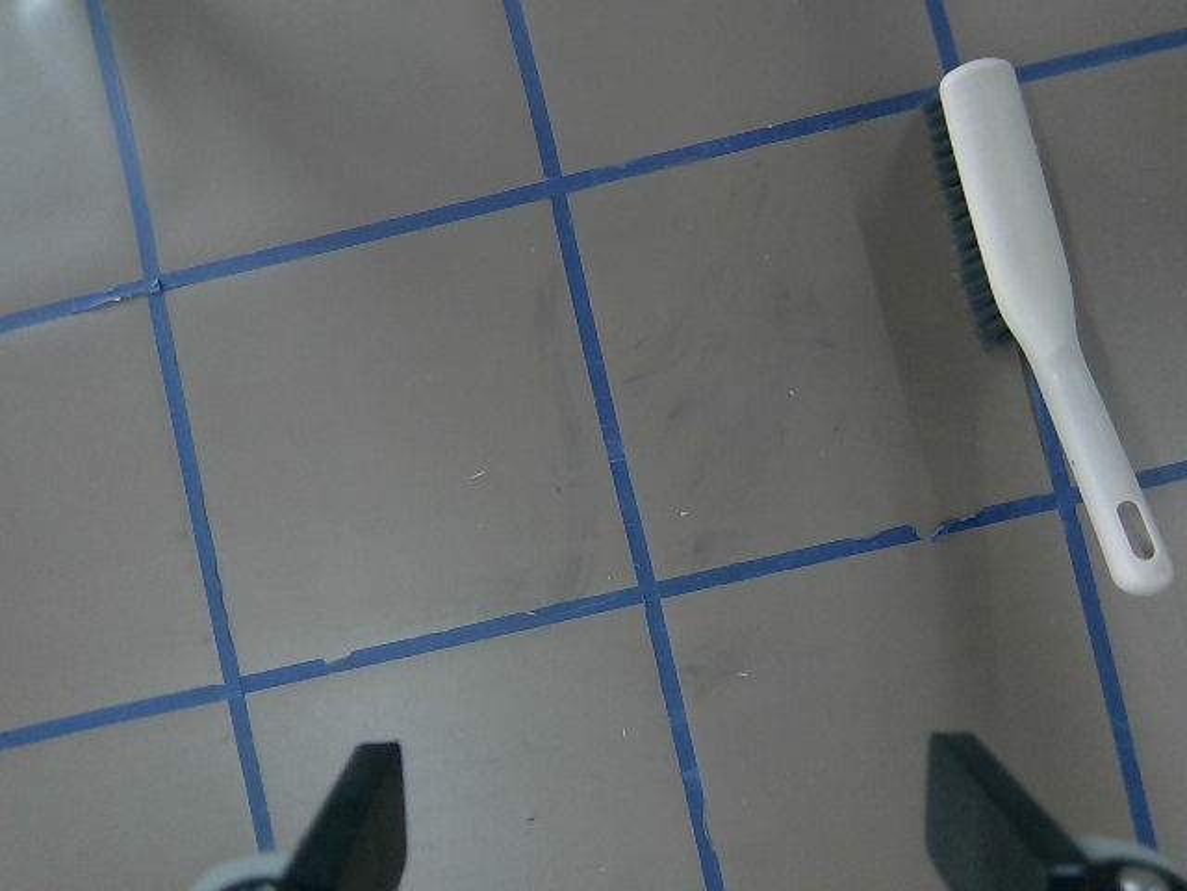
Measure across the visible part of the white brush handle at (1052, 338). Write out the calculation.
True size ~ 27.1 cm
Edge pixels: (966, 66), (1133, 593)
Apparent size = sqrt((1133 - 966)**2 + (593 - 66)**2) = 553 px
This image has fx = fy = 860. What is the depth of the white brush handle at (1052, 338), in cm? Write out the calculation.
Depth = focal length * true size / apparent size = 860 * 27.1 / 553 = 42.1 cm
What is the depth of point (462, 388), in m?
0.494
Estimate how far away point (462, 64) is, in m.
0.499
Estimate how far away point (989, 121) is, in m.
0.433
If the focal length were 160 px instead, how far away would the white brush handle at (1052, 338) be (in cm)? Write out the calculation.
Depth = focal length * true size / apparent size = 160 * 27.1 / 553 = 7.8 cm
